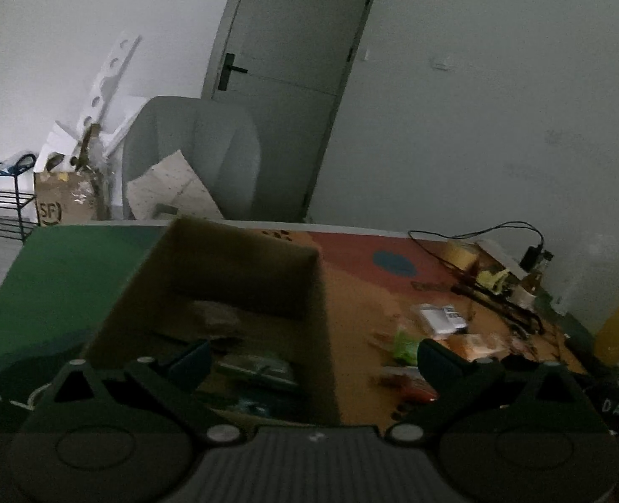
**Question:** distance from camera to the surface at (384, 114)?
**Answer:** 1.52 m.

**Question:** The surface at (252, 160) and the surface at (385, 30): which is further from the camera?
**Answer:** The surface at (385, 30).

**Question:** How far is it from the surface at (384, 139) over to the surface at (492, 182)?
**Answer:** 0.71 m.

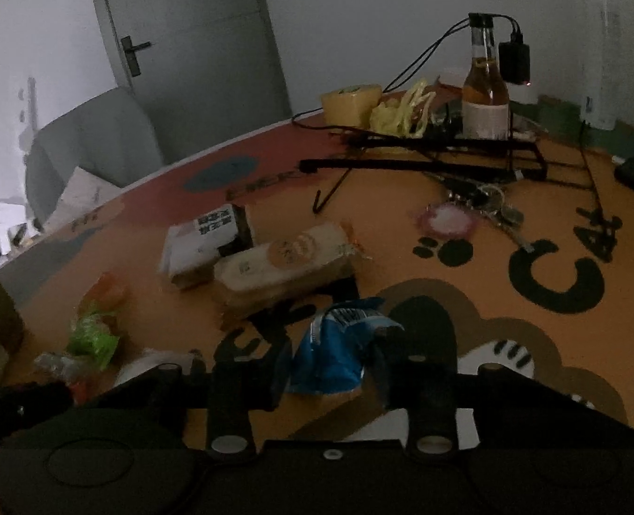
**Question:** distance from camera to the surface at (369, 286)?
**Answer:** 0.21 m.

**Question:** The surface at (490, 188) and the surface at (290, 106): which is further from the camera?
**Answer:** The surface at (290, 106).

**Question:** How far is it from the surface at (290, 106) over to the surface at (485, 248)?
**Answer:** 1.92 m.

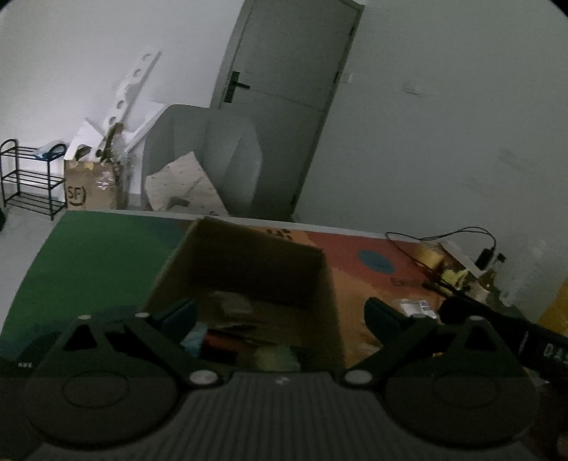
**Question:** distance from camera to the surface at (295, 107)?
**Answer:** 1.81 m.

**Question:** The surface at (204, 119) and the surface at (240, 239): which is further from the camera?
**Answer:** The surface at (204, 119).

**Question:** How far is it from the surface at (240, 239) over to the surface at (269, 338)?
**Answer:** 0.12 m.

